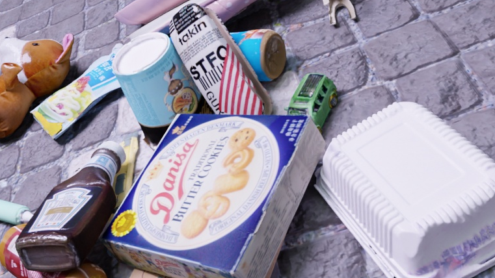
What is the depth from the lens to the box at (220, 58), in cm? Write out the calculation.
Opposite edges: (183, 6), (251, 114)
True size across the view ≈ 15.1 cm
Size in the image = sqrt((251 - 183)^2 + (114 - 6)^2) = 128 px
Focal length ≈ 600 px
Depth = focal length * true size / size in the image = 600 * 15.1 / 128 = 70.8 cm
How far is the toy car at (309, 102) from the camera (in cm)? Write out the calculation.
Opposite edges: (318, 73), (297, 115)
True size across the view ≈ 5.3 cm
Size in the image = sqrt((318 - 297)^2 + (115 - 73)^2) = 47 px
Depth = focal length * true size / size in the image = 600 * 5.3 / 47 = 67.7 cm
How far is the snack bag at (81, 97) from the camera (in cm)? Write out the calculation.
Opposite edges: (32, 115), (120, 44)
True size across the view ≈ 17.1 cm
Size in the image = sqrt((120 - 32)^2 + (115 - 44)^2) = 113 px
Depth = focal length * true size / size in the image = 600 * 17.1 / 113 = 90.8 cm
